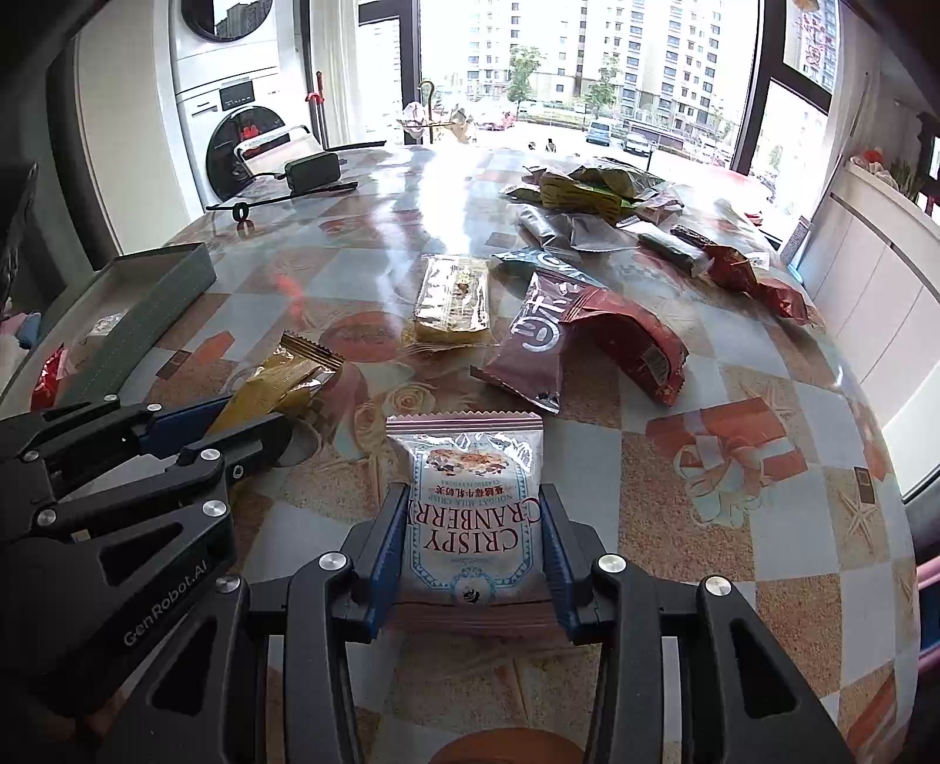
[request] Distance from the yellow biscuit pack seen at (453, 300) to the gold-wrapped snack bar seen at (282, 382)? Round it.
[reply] around 9 cm
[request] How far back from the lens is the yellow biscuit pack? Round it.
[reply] around 17 cm
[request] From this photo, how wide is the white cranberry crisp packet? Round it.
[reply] around 4 cm
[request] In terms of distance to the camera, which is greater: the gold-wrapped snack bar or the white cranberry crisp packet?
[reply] the gold-wrapped snack bar
